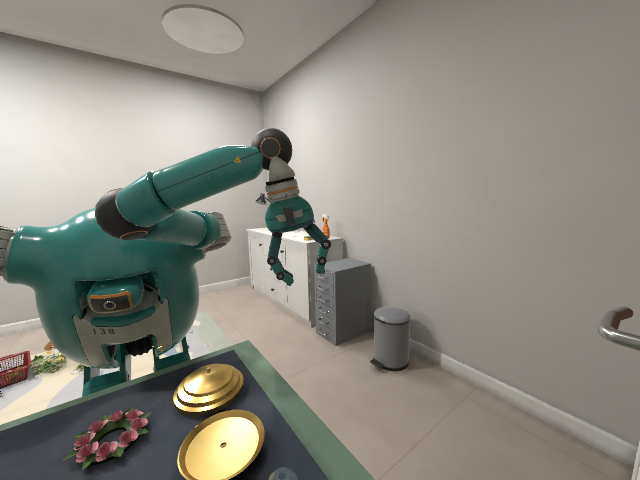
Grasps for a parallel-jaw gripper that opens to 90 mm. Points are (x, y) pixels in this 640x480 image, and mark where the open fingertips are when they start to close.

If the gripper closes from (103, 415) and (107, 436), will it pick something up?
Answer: Yes

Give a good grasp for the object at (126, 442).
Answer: [[55, 465], [106, 440]]

